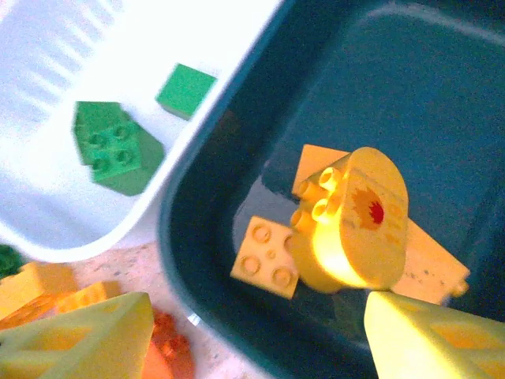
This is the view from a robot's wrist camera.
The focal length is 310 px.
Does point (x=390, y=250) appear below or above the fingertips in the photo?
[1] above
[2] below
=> [1] above
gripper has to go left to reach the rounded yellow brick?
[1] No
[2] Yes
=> [1] No
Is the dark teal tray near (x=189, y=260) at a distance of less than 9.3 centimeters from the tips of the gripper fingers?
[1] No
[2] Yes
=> [2] Yes
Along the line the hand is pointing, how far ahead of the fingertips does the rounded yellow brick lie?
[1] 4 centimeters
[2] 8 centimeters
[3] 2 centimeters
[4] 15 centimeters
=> [1] 4 centimeters
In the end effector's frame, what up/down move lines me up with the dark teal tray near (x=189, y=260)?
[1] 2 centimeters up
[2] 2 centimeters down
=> [2] 2 centimeters down
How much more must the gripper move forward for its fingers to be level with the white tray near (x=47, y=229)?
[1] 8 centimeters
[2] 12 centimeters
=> [1] 8 centimeters
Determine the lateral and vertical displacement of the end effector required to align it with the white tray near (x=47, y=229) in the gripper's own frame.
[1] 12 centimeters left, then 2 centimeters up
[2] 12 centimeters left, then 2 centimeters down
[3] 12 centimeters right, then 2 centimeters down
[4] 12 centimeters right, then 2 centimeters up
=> [2] 12 centimeters left, then 2 centimeters down
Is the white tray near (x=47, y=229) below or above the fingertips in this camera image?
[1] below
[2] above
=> [2] above
